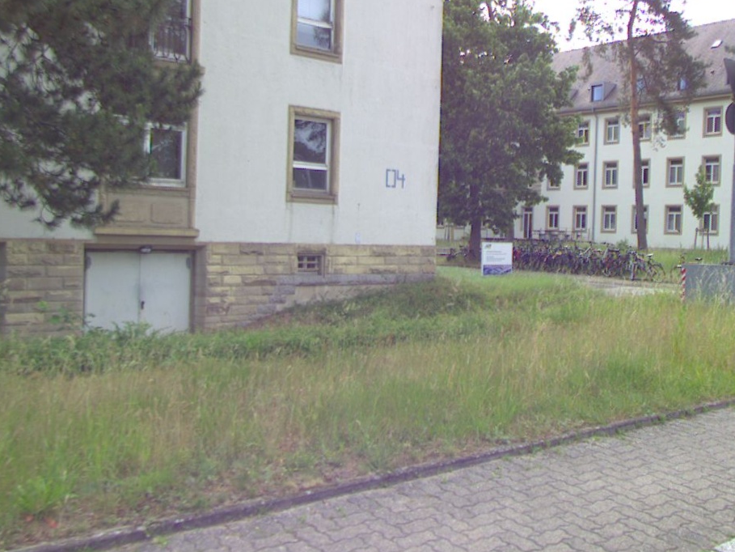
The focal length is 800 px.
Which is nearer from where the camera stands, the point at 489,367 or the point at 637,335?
the point at 489,367

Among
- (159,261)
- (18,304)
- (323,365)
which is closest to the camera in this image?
(323,365)

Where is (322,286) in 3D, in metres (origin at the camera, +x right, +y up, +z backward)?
(-1.11, -0.24, -20.21)

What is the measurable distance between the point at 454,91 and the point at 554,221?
35261 millimetres

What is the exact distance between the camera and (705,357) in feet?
25.9

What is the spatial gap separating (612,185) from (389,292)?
48.8 m

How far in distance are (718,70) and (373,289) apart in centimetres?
4895

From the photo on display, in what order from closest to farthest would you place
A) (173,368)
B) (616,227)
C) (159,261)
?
(173,368), (159,261), (616,227)

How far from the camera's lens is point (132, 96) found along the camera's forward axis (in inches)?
424

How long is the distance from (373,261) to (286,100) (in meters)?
4.66

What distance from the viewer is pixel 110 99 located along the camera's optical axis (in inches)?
420

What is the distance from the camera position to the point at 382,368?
7.08 m

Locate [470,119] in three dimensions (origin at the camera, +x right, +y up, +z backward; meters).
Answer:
(4.46, 6.51, -34.35)

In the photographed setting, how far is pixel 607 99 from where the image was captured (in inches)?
2547

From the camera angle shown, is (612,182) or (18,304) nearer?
(18,304)

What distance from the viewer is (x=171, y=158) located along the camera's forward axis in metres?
20.0

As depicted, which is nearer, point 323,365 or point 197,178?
point 323,365

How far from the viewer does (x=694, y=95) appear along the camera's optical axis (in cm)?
5837

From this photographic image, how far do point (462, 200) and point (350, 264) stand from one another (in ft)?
56.3

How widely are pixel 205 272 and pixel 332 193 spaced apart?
3.85m

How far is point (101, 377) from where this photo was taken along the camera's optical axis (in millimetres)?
6380

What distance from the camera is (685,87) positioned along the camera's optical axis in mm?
48716

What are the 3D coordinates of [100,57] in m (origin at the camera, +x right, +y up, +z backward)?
(-3.74, 2.95, -11.30)
